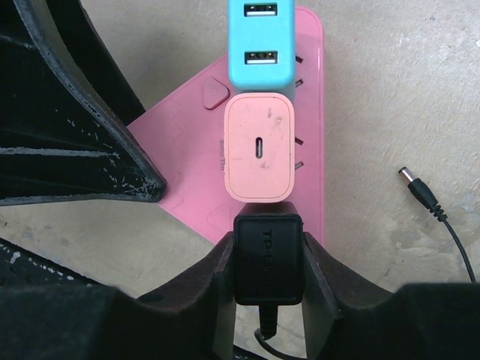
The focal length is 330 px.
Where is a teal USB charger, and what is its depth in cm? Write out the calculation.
Location: (262, 55)
Endpoints: (228, 50), (294, 50)
Apparent size = 294 - 228 = 66 px
True size ≈ 2.5 cm
Depth = focal length · true size / apparent size = 330 · 2.5 / 66 = 12.5 cm
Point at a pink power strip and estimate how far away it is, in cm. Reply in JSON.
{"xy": [178, 130], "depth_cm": 16.8}
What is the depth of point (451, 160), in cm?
17.9
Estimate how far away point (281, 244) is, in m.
0.12
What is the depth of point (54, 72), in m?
0.10
